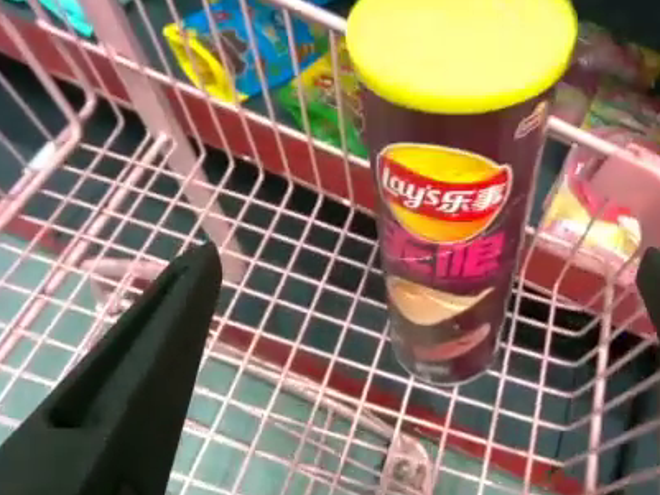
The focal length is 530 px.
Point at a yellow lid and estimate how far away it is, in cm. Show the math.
Location: (461, 46)
Endpoints: (348, 48), (571, 48)
Size in pixels = 571 − 348 = 223 px
Actual size ≈ 6.5 cm
Depth = focal length × actual size ÷ size in pixels = 530 × 6.5 ÷ 223 = 15.4 cm
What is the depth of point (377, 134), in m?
0.172
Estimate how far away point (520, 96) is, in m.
0.149
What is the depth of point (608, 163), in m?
0.258
